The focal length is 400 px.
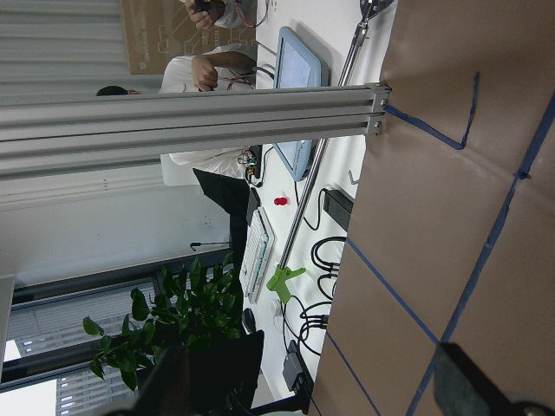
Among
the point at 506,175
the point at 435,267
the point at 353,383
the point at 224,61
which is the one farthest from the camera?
the point at 224,61

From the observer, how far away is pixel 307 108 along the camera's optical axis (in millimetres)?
498

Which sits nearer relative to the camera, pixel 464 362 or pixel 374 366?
pixel 464 362

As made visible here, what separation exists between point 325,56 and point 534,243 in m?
0.572

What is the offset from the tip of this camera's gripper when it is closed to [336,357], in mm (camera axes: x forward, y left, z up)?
(646, -103, -242)

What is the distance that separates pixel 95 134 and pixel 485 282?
0.445m

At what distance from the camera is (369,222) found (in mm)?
627

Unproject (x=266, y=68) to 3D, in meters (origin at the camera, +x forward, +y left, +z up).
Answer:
(1.103, 0.035, 0.381)

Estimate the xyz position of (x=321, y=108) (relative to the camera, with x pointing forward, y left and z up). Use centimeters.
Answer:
(50.4, -5.2, 12.4)

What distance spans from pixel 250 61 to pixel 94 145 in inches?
43.32

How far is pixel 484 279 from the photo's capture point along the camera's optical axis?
44.2 centimetres

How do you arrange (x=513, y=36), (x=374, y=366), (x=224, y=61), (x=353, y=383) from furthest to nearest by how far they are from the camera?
(x=224, y=61)
(x=353, y=383)
(x=374, y=366)
(x=513, y=36)

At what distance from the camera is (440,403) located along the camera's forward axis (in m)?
0.140

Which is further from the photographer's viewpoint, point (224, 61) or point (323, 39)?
point (224, 61)

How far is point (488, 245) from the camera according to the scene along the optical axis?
1.414 ft

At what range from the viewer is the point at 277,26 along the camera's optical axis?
1008 millimetres

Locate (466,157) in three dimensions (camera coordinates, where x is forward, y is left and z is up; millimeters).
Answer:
(441, -204, 55)

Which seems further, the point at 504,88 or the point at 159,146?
the point at 159,146

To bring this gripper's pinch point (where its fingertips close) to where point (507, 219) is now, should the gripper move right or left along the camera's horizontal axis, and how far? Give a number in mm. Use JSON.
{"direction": "right", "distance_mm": 218}

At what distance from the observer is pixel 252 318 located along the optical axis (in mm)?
1618

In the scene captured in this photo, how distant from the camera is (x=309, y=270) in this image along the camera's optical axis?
1041mm

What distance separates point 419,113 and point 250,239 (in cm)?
98.0

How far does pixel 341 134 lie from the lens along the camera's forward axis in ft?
1.767

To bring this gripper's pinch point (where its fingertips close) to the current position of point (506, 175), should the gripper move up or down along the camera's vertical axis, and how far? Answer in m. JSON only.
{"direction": "up", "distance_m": 0.090}

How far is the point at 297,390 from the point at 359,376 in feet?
1.738

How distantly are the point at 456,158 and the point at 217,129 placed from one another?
0.272m

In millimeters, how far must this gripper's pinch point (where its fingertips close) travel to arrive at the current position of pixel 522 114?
336
